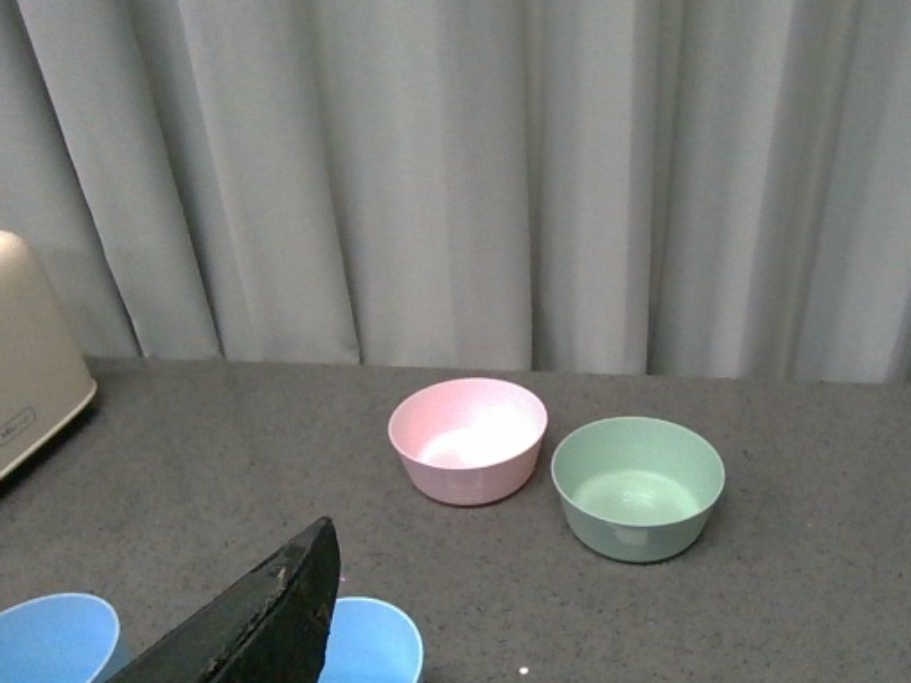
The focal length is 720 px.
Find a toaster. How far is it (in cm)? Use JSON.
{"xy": [38, 378], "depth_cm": 56.9}
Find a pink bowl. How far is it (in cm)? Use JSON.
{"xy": [464, 435], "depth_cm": 60.0}
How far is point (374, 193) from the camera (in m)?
0.644
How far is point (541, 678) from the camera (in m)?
0.403
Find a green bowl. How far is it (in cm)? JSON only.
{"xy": [640, 480], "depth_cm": 54.4}
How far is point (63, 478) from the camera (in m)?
0.564
